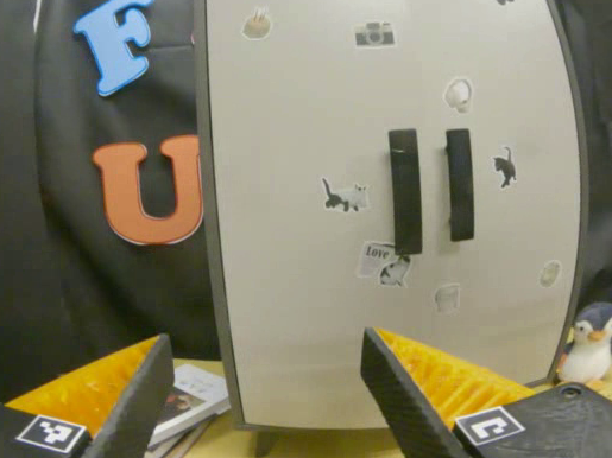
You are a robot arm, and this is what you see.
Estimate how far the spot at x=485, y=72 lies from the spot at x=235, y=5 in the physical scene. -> Roughly 32.1 cm.
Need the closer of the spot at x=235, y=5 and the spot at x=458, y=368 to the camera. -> The spot at x=458, y=368.
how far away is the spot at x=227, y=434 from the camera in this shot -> Roughly 61.6 cm.
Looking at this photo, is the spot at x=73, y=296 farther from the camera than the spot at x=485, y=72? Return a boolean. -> True
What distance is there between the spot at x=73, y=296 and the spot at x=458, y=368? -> Roughly 107.2 cm.
